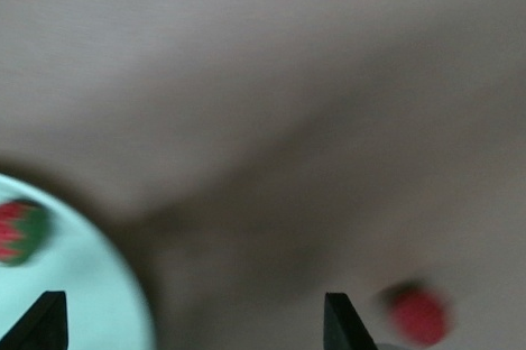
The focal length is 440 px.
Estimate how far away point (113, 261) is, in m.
0.208
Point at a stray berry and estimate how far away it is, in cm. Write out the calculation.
Position in the image: (420, 315)
Endpoints: (394, 324), (443, 300)
Size in pixels = √((443 − 394)² + (324 − 300)²) = 55 px
Real size ≈ 3.2 cm
Depth = focal length × real size / size in pixels = 440 × 3.2 / 55 = 25.6 cm
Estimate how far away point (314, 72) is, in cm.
22.5
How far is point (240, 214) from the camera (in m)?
0.236
